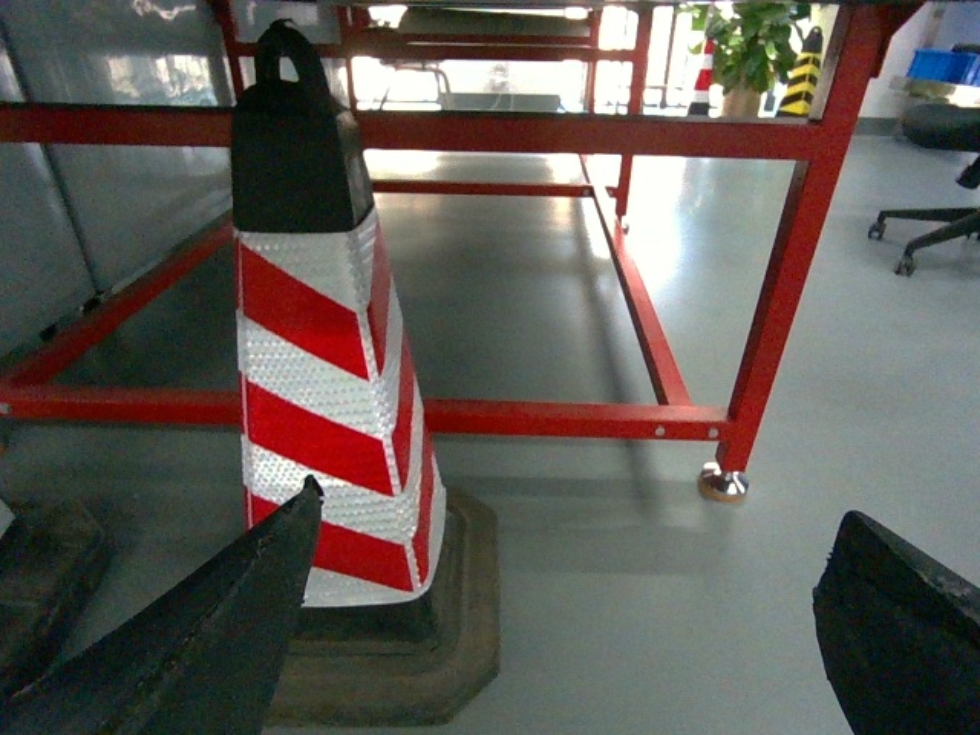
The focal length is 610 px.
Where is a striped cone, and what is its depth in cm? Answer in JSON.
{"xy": [331, 401], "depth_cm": 57.0}
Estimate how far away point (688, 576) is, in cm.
83.8
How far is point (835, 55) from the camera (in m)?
0.645
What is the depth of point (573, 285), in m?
1.691
